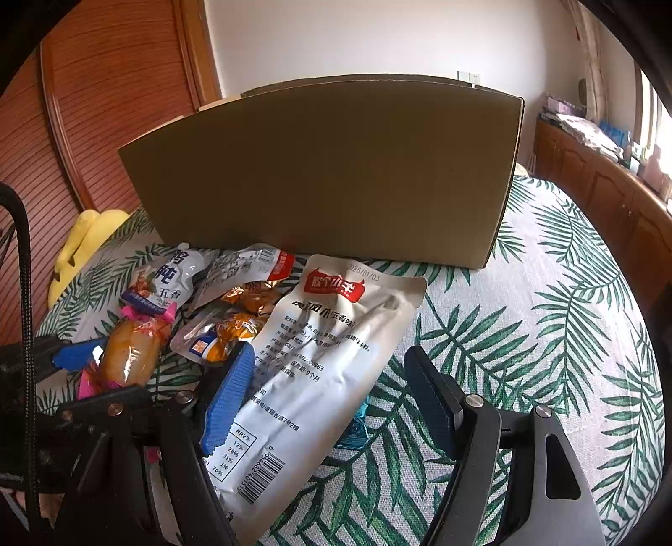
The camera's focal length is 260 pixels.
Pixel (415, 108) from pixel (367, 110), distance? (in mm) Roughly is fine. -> 24 millimeters
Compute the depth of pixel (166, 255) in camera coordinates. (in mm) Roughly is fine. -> 228 millimeters
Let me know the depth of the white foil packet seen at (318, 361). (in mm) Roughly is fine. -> 102 millimeters
